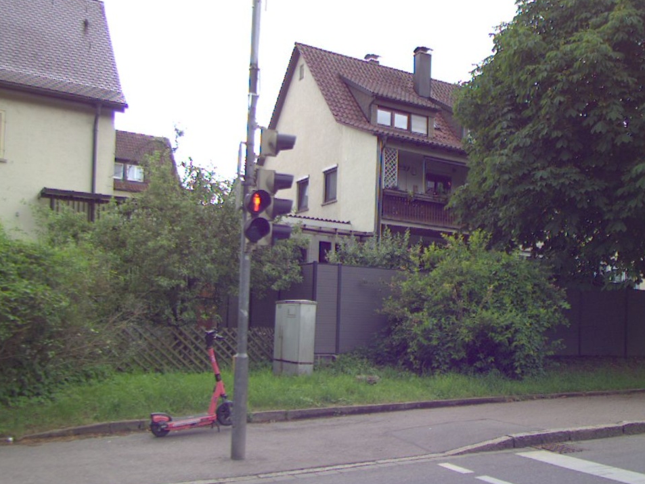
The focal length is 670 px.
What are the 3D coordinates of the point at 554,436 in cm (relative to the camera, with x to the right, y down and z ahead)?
(299, 239, 826)

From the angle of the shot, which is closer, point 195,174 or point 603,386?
point 603,386

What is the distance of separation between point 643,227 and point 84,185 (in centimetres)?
1547

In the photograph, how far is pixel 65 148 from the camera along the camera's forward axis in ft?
65.4

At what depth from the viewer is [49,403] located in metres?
8.52

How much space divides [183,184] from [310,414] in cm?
804

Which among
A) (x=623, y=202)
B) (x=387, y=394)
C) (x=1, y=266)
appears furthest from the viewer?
(x=623, y=202)

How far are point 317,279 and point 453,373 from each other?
145 inches

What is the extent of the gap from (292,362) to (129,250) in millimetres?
3977

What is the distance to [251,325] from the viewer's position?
43.1 ft

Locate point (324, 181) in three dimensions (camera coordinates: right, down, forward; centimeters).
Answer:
(10, -222, 2620)

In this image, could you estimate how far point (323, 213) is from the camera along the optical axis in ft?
85.0

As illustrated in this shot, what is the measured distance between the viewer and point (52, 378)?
30.7ft

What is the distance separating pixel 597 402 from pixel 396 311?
14.1 ft

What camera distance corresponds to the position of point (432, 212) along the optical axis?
24062 millimetres

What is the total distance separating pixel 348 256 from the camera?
16.6 metres

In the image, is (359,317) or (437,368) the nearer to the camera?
(437,368)

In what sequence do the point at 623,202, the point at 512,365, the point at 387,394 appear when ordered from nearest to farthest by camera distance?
the point at 387,394
the point at 512,365
the point at 623,202

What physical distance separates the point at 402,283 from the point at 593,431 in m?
5.57

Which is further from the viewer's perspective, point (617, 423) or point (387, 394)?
point (387, 394)

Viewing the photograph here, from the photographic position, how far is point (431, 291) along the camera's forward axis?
13.7m

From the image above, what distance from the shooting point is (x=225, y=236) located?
14824mm

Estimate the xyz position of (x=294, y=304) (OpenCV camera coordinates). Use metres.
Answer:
(-0.49, 1.10, 12.09)
